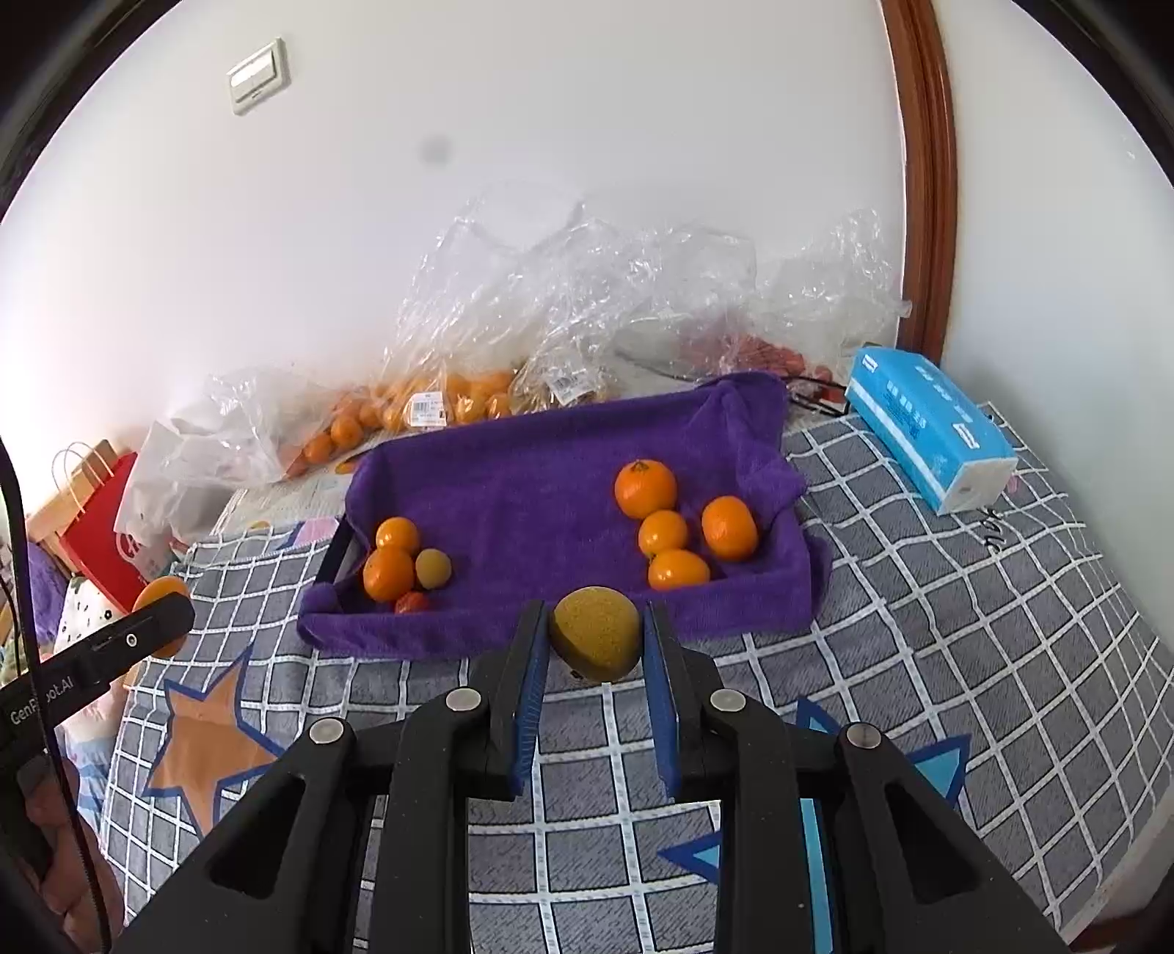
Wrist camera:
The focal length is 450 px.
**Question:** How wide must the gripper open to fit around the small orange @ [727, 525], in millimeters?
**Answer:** 32 millimeters

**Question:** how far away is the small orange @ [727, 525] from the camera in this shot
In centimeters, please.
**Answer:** 26.1 centimeters or so.

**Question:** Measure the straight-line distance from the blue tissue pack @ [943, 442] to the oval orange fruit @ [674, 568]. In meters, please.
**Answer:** Around 0.217 meters.

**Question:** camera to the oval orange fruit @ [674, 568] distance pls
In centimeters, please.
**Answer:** 25.4 centimeters, roughly.

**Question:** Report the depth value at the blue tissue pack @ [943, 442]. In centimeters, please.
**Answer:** Looks like 24.9 centimeters.

